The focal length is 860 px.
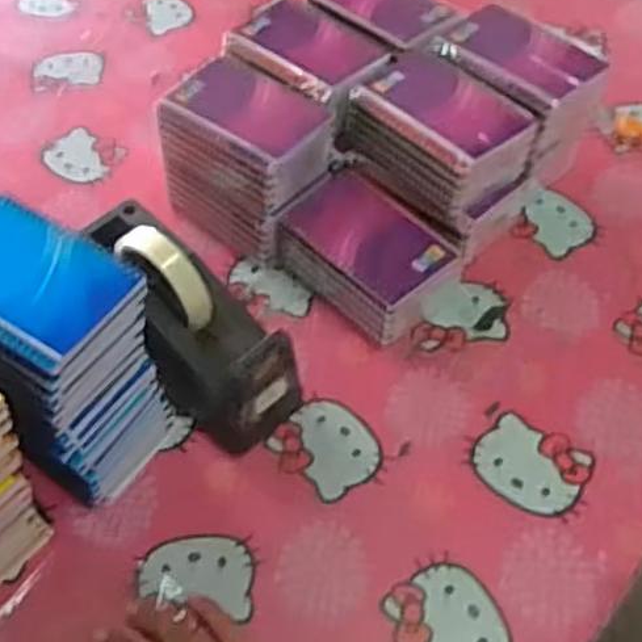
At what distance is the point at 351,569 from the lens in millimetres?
620

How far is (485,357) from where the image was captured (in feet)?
2.426

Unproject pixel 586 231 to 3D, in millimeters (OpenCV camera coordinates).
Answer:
(237, -82, 835)

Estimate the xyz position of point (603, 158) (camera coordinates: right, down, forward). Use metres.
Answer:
(0.268, -0.159, 0.888)

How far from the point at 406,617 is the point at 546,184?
0.448 meters

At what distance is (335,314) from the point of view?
75.4 cm

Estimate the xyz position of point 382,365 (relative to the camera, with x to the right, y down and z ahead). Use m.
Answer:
(0.047, 0.037, 0.724)

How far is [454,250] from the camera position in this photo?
729 mm

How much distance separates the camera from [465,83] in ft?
2.519

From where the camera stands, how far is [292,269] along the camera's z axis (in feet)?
2.536

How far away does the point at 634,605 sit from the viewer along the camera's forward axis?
1518mm

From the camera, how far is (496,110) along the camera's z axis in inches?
29.63

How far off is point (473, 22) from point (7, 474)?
22.94 inches

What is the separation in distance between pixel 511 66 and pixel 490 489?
1.215 feet

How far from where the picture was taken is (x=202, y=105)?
0.740 metres

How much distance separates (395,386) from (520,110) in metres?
0.257
